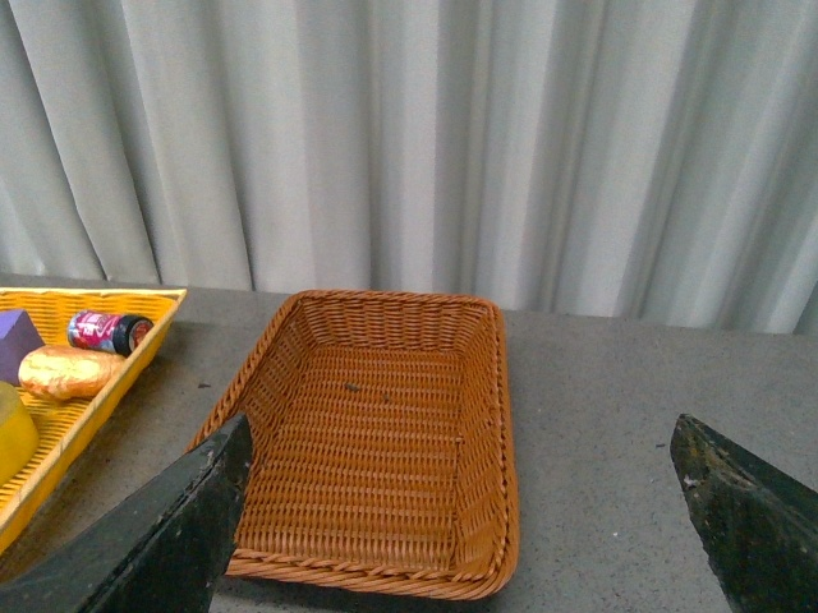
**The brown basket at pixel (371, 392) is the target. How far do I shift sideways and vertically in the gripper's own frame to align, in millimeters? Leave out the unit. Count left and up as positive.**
[+49, -265]

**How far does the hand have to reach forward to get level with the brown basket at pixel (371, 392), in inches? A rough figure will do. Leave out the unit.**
13

